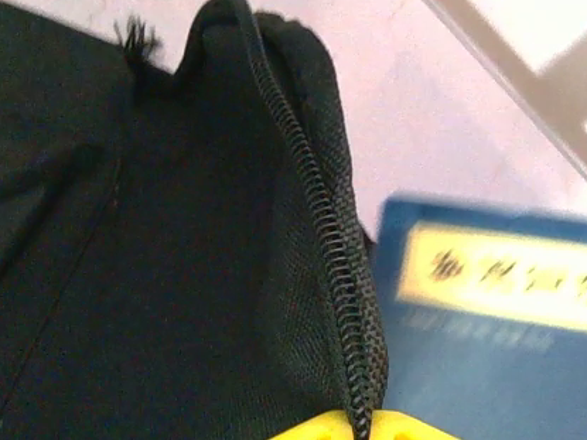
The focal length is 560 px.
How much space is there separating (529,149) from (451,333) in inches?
13.68

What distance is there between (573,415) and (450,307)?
0.061 meters

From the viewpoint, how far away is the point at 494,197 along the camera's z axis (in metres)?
0.457

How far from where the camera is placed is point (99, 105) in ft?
1.278

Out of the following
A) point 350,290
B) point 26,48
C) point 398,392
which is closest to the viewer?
point 350,290

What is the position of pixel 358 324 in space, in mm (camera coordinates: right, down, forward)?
(11, 18, 96)

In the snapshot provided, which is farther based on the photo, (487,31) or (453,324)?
(487,31)

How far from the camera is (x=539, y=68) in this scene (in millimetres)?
582

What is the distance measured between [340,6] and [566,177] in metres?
0.265

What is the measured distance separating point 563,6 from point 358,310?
0.557 m

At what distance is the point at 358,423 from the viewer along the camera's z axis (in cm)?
8.3

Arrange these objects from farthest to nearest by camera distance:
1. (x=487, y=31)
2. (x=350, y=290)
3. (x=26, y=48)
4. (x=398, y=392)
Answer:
1. (x=487, y=31)
2. (x=26, y=48)
3. (x=398, y=392)
4. (x=350, y=290)

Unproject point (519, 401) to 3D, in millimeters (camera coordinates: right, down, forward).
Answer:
(87, 70, 205)

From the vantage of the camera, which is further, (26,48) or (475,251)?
(26,48)

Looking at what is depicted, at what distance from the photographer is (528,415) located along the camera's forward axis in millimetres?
203

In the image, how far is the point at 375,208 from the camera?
0.402 meters

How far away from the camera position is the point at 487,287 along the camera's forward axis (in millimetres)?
221

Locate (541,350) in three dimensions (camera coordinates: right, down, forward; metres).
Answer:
(0.097, 0.051, 0.208)

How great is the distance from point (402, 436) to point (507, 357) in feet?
0.489

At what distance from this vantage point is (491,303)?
0.718 feet

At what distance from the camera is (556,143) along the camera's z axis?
58.5 cm

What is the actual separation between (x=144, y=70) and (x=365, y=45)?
189 mm
